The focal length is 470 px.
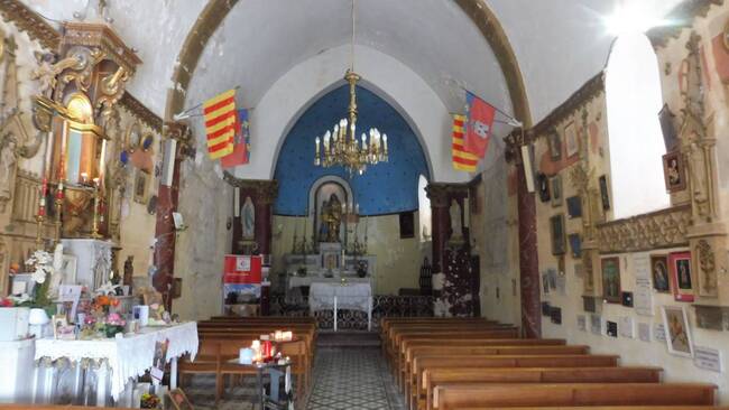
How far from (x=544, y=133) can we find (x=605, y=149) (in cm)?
206

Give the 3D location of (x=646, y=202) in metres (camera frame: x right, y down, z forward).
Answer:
(3.61, -0.04, 6.07)

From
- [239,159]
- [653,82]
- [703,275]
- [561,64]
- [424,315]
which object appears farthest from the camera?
[424,315]

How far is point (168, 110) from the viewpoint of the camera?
8406 millimetres

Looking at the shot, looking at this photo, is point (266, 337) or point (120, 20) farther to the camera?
point (120, 20)

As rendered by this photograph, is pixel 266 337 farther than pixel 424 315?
No

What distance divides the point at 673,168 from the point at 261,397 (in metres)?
4.54

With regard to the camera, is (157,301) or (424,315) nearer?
(157,301)

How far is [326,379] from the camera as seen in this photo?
323 inches

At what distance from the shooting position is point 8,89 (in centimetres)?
458

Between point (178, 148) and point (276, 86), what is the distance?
6.33 m

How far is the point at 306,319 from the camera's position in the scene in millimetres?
10625

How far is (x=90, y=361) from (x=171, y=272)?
4182 millimetres

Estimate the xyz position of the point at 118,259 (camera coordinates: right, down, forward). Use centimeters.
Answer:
(-356, 79, 684)

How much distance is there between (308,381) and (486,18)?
24.3 feet

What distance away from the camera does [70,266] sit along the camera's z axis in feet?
17.3

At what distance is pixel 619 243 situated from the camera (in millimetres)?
5922

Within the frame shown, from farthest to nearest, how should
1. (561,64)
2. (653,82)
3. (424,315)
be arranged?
(424,315) → (561,64) → (653,82)

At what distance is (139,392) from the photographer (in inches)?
208

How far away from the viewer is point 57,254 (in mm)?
4824

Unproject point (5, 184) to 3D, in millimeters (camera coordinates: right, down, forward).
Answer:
(-3436, -198, 4527)

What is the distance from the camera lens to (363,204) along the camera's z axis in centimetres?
1808

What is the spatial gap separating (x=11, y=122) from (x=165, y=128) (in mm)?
3799
